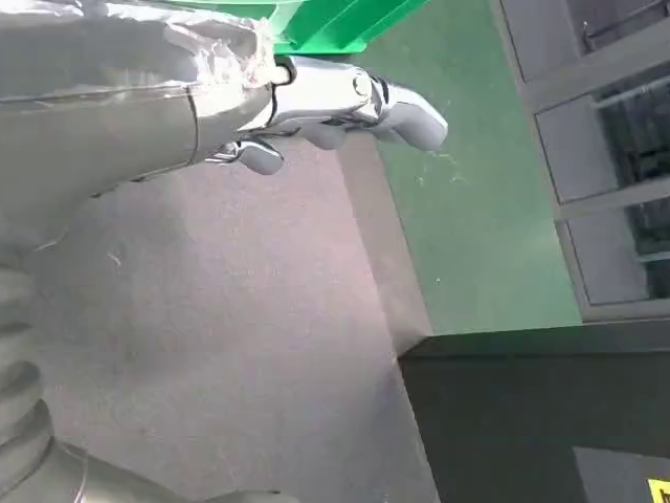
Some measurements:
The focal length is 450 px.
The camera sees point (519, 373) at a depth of twenty-three centimetres.
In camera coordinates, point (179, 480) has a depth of eighteen centimetres.
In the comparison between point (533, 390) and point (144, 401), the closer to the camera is point (144, 401).
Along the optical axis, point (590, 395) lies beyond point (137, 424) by four centimetres.
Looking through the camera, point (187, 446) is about eighteen centimetres away.
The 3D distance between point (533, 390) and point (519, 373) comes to one centimetre.
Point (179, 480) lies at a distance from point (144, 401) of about three centimetres.
